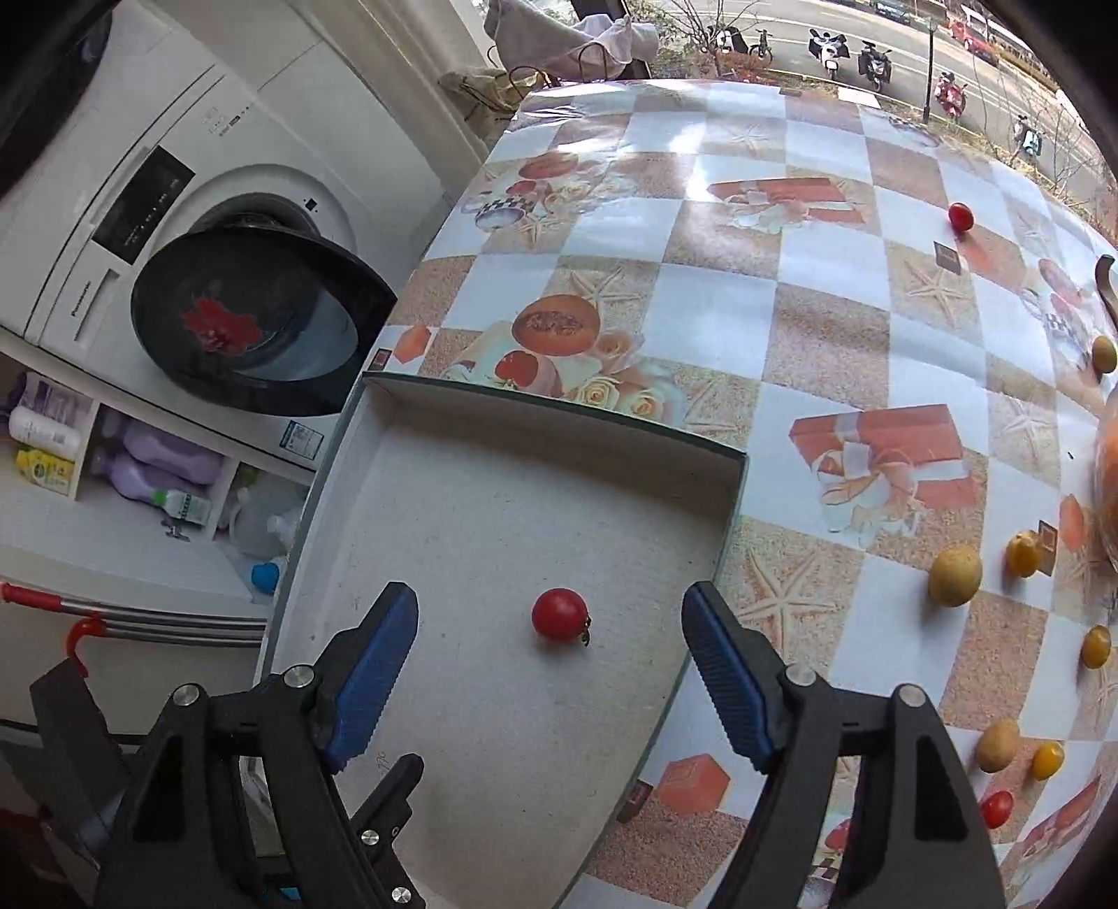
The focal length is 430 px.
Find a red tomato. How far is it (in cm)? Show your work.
Pixel: (560, 617)
Opposite edges: (531, 610), (590, 618)
Apparent span = sqrt((590 - 531)**2 + (618 - 610)**2) = 60 px
True span ~ 2.4 cm
Depth = focal length * true span / apparent span = 430 * 2.4 / 60 = 17.2 cm
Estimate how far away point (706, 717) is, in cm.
15.1
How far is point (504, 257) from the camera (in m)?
0.26
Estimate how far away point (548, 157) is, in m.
0.29
